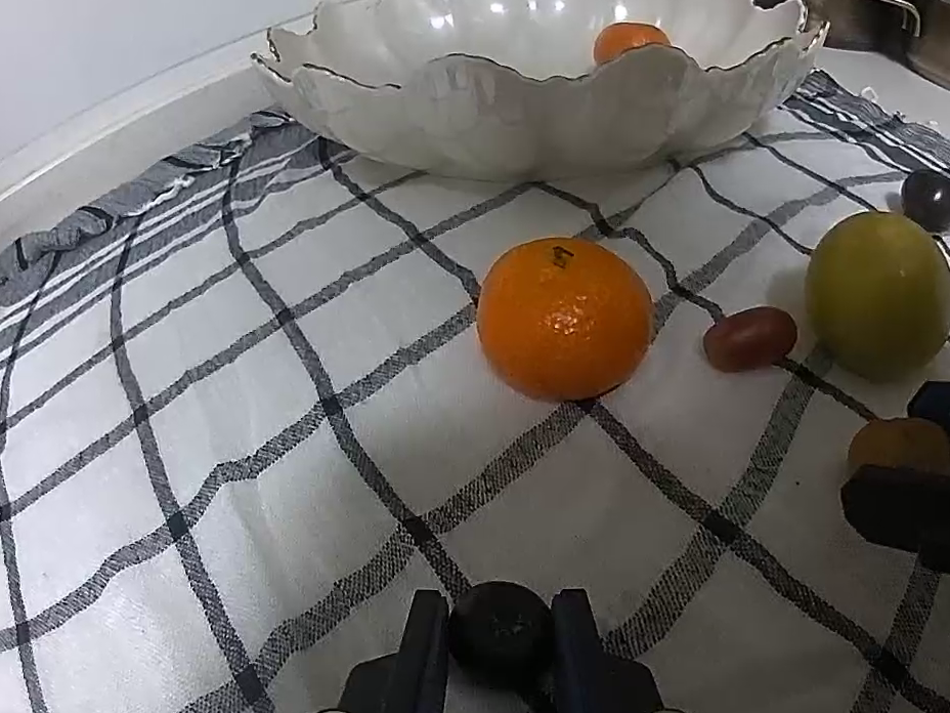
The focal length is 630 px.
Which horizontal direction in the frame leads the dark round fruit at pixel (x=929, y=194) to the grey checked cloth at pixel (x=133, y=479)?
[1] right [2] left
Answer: [2]
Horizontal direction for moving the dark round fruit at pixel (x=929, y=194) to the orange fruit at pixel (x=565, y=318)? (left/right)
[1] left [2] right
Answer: [1]
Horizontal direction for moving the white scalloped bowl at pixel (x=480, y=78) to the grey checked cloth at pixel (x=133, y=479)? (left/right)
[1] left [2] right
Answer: [1]
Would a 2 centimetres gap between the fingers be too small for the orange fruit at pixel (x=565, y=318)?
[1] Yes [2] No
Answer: [1]
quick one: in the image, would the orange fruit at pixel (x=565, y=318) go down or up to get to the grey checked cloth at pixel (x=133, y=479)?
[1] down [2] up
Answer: [1]
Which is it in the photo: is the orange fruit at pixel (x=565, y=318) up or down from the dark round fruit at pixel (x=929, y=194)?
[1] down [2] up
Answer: [1]
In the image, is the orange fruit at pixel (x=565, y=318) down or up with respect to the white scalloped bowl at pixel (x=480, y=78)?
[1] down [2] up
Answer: [1]
